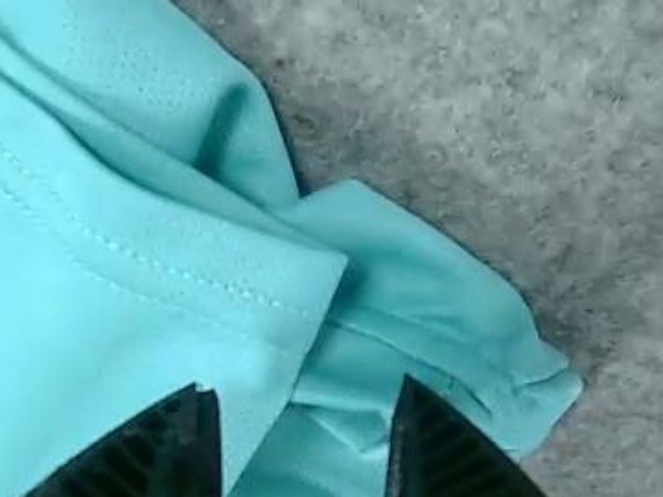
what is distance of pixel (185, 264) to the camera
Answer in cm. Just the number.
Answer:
14.1
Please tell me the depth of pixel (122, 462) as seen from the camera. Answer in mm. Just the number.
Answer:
109
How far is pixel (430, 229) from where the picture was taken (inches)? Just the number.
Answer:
5.8
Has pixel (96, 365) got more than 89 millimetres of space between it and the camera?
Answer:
Yep
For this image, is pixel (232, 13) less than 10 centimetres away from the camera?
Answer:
Nope
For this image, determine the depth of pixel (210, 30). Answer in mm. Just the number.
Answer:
141
